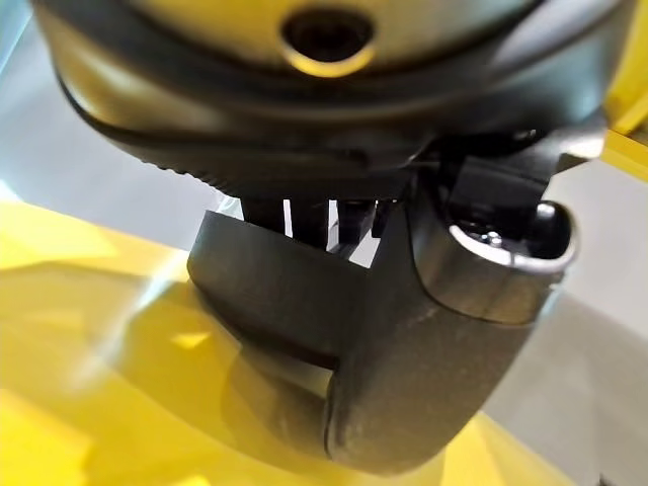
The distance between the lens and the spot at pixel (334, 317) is 89 mm.
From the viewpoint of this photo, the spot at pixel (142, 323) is 93 mm away.
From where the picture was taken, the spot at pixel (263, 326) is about 95 mm away.
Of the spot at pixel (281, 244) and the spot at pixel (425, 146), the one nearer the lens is the spot at pixel (425, 146).
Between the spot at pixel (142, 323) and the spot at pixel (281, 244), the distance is 48 mm.
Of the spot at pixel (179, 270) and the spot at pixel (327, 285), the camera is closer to the spot at pixel (327, 285).
